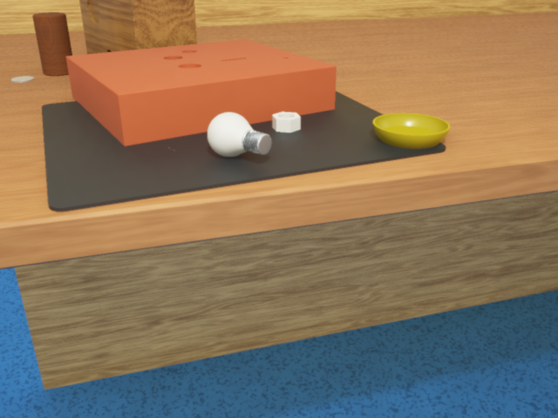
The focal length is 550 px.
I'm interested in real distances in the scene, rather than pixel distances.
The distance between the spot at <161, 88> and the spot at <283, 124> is 9.3 centimeters.
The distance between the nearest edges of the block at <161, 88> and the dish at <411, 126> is 6.6 centimeters.
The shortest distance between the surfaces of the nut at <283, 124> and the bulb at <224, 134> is 4.6 centimeters.
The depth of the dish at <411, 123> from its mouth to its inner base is 0.9 centimeters.
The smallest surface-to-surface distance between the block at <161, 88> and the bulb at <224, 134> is 4.1 centimeters.
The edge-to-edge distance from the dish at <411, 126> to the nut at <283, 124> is 5.5 centimeters.
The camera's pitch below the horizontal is 26 degrees.
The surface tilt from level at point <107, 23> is 90 degrees.
